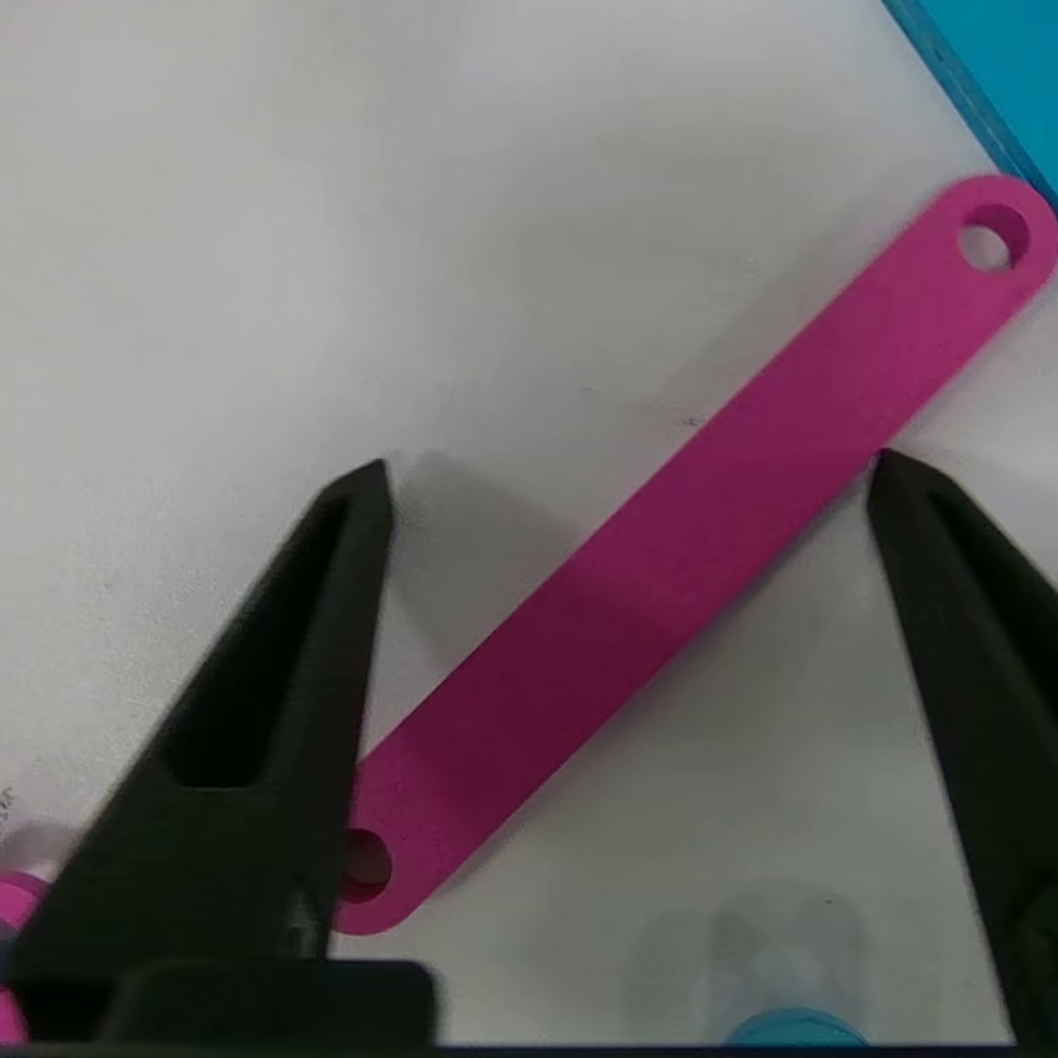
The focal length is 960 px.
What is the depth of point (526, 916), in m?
0.121
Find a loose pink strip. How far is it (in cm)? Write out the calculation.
Pixel: (698, 545)
Edge pixels: (384, 842), (1040, 197)
Apparent size = sqrt((1040 - 384)**2 + (842 - 197)**2) = 920 px
True size ~ 11.3 cm
Distance = focal length * true size / apparent size = 960 * 11.3 / 920 = 11.8 cm
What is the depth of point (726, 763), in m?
0.122
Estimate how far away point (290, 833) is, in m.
0.082
